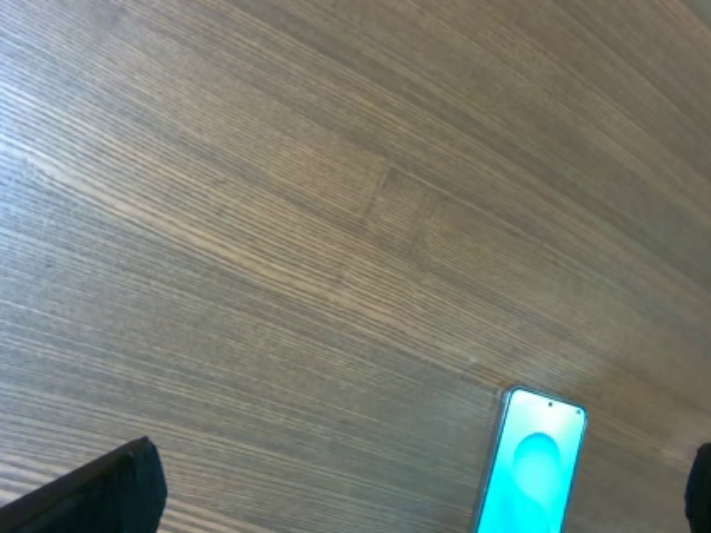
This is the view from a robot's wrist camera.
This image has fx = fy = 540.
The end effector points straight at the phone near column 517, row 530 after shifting 0.06 m right and 0.24 m down.
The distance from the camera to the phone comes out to 0.36 m.
